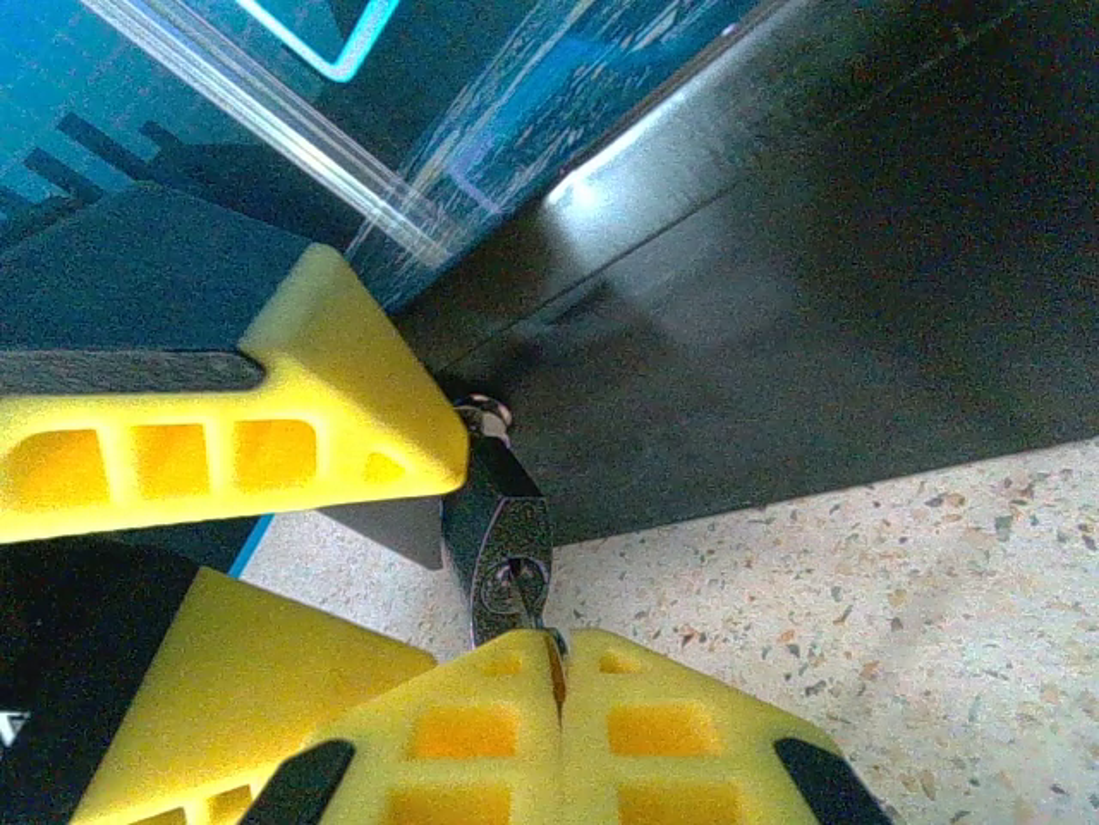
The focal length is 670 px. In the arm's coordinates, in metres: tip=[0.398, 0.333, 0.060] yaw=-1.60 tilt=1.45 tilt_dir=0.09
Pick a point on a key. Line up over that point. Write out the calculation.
Key: pixel (558, 645)
Going straight down, the gripper lands at: (562, 669)
Offset right in the image ≈ 0.006 m
Offset up in the image ≈ -0.003 m
Image right, in the arm's axes = (cos(yaw), sin(yaw)) = (cos(-1.60), sin(-1.60)) = (-0.029, -1.000)
Image up, in the arm's axes = (-sin(yaw), cos(yaw)) = (1.000, -0.029)
Move = offset right × image right + offset up × image up = 0.006 × (-0.029, -1.000) + (-0.003) × (1.000, -0.029) = (-0.003, -0.006) m
Target = tip + move = (0.398, 0.333) + (-0.003, -0.006) = (0.395, 0.327) m
Distance to move = √((-0.003)² + (-0.006)²) = 0.007 m
Lined up before moving (within 0.02 m)? 0.007 < 0.02, so yes
